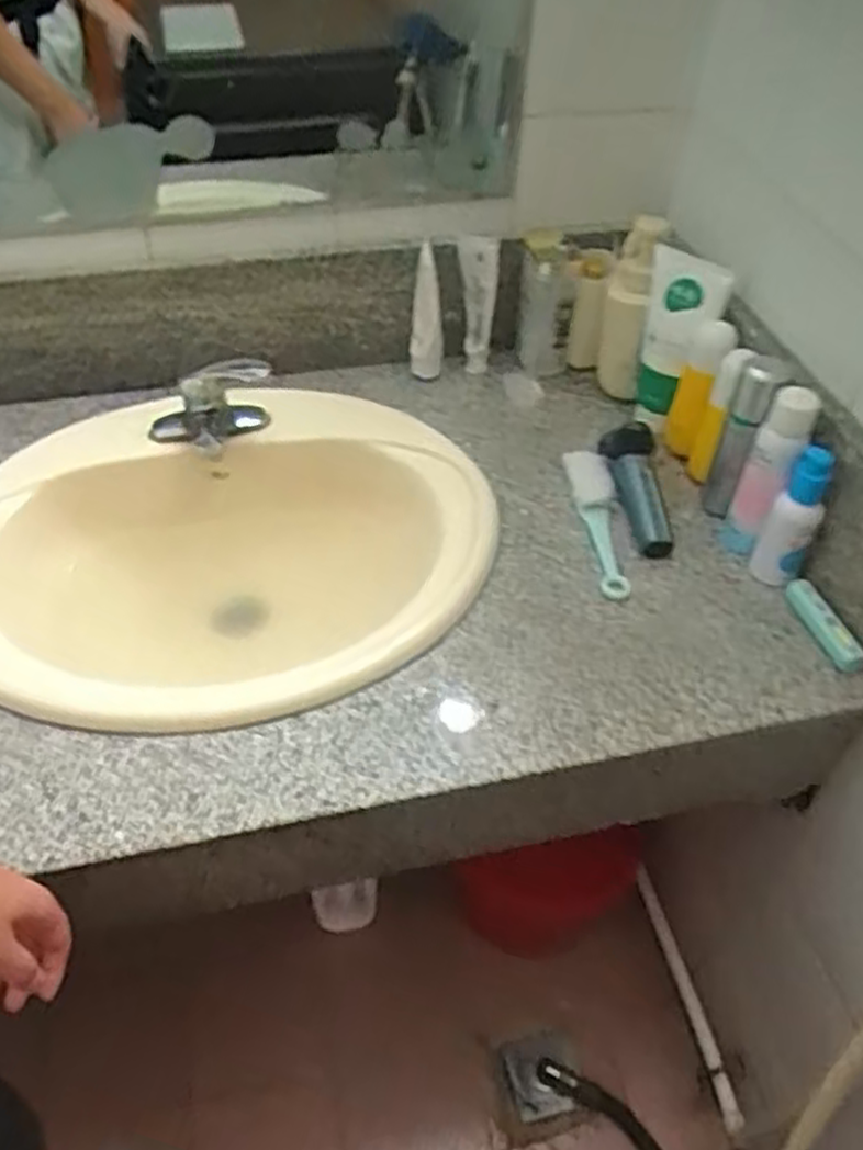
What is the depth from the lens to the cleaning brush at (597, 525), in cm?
83.6
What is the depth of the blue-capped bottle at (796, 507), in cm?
75.5
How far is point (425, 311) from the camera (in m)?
0.969
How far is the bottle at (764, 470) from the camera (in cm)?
77.3
